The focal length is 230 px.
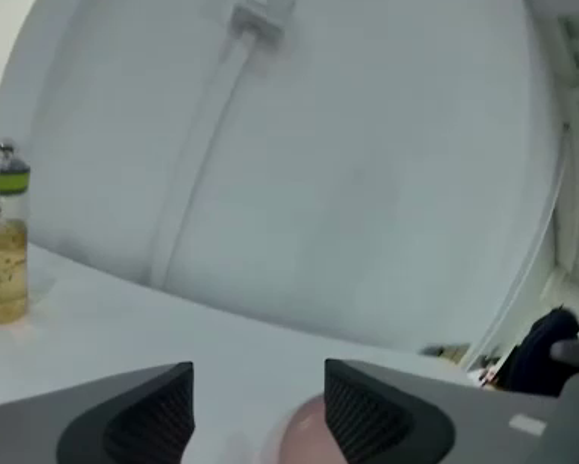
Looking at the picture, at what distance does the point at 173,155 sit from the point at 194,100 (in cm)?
9.3

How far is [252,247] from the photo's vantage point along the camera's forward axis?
42.8cm

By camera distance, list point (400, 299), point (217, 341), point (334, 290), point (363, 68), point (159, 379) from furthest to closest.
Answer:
point (400, 299)
point (334, 290)
point (363, 68)
point (217, 341)
point (159, 379)

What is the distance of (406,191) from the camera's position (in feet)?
1.743

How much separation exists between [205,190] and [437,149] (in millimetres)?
566

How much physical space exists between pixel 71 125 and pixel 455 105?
84.2cm

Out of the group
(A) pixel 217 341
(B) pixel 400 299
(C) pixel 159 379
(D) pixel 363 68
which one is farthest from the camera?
(B) pixel 400 299

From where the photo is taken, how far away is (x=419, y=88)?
0.466 m

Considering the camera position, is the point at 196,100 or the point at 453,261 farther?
the point at 453,261

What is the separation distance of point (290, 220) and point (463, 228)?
0.599m

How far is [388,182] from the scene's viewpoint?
50.4 cm

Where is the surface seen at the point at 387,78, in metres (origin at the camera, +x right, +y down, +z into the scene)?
(0.212, -0.329, 0.431)

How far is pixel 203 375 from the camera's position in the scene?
0.741 ft

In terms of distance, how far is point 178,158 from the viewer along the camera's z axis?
0.334 m

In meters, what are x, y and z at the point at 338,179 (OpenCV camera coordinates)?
(0.099, -0.105, 0.456)

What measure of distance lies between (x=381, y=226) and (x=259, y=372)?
16.25 inches

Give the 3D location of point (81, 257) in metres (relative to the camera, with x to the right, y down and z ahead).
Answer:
(-0.356, 0.036, 0.299)

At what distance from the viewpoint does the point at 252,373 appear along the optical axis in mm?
271

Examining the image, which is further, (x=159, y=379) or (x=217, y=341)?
(x=217, y=341)

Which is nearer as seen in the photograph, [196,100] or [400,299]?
[196,100]

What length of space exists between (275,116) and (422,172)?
38.9cm

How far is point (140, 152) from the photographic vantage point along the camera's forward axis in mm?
307

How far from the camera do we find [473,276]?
30.14 inches
